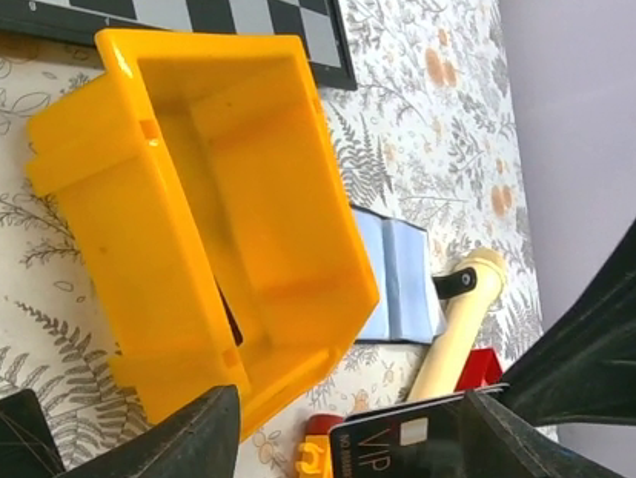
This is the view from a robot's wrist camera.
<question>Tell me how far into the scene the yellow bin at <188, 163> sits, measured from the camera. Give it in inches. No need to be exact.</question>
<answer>13 in</answer>
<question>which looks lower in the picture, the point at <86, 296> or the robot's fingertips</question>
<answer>the robot's fingertips</answer>
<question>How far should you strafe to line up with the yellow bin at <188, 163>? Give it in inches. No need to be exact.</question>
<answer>3 in left</answer>
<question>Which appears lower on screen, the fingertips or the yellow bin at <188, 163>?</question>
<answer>the fingertips</answer>
